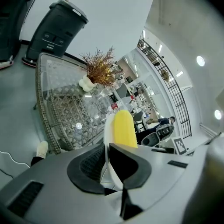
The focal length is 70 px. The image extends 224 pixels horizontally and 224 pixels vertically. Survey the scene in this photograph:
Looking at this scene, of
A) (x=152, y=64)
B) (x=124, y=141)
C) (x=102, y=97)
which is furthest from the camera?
(x=152, y=64)

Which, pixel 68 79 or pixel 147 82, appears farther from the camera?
pixel 147 82

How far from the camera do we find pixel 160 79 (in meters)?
3.51

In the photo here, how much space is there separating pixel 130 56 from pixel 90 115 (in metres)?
5.90

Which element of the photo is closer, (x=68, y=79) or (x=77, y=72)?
(x=68, y=79)

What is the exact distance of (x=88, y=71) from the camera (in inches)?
12.26

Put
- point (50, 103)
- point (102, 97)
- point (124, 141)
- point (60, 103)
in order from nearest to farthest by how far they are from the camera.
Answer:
point (124, 141) < point (50, 103) < point (60, 103) < point (102, 97)

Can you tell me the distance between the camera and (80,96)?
36.4 cm

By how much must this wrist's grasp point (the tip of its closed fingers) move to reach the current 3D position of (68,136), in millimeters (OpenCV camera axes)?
(-164, 42, 108)

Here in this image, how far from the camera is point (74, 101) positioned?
12.39 inches

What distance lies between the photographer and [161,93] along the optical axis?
3.65 m

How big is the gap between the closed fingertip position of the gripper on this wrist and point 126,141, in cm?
3.9

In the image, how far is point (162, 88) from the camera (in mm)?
3575

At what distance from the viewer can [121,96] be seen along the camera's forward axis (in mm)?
1610

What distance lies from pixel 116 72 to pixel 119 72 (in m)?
0.01

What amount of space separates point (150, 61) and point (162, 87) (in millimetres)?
1933

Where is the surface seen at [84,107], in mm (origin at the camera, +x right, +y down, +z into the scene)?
(-159, -27, 358)

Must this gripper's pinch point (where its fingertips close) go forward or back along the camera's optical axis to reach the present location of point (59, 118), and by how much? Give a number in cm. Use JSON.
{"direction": "forward", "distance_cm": 10.4}

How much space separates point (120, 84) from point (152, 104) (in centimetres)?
444.5

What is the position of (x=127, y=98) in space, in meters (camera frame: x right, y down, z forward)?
(0.124, -0.105, 0.516)

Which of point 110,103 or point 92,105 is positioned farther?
point 110,103

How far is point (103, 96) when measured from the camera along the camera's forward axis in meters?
0.59

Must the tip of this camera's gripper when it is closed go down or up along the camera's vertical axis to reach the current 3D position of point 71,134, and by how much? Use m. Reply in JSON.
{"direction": "down", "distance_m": 0.037}

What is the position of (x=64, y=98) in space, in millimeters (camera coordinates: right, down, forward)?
(-225, -62, 263)

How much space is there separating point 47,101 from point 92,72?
254 mm

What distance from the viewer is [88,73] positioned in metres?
0.32

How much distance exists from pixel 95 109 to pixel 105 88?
0.751 ft
